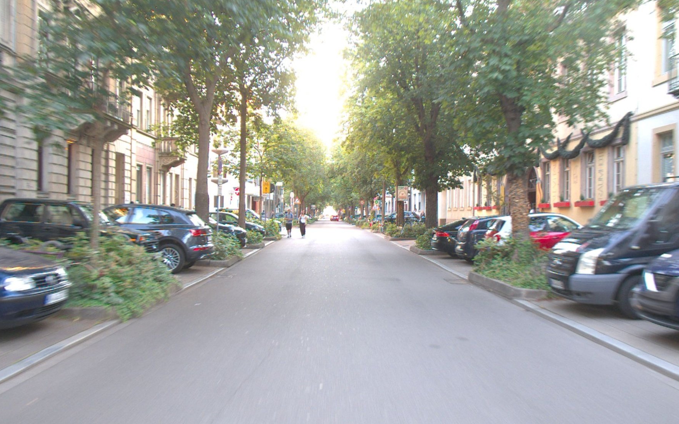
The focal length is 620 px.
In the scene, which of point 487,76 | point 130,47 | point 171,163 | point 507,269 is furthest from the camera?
point 171,163

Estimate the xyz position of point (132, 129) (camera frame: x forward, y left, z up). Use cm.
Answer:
(2999, 1001, 382)

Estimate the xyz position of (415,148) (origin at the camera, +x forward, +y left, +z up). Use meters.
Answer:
(25.26, -3.08, 2.48)

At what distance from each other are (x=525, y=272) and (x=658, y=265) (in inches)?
255

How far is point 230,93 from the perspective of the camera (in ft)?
84.3

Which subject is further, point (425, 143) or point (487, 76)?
point (425, 143)

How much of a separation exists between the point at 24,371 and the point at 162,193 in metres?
30.5

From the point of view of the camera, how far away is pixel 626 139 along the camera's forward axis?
69.4 ft

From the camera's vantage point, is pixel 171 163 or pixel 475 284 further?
pixel 171 163

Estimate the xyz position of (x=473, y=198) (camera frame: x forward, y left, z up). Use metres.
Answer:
(42.91, -9.30, 0.87)

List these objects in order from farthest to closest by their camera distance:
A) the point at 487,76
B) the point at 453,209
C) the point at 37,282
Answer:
the point at 453,209
the point at 487,76
the point at 37,282

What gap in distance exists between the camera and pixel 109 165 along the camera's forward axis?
2707 centimetres

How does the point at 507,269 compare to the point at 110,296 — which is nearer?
the point at 110,296

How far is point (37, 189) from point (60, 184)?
1.35 m

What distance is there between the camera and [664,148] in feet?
62.8

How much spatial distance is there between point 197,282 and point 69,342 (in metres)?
7.38

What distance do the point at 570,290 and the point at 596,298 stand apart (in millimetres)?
457

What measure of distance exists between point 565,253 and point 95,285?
283 inches

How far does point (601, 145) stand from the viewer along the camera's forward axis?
22829 millimetres

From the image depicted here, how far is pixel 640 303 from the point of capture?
769cm

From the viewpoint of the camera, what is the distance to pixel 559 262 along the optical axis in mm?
9869

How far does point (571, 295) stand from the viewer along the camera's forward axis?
31.1 feet

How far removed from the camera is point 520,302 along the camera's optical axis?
11.4 meters
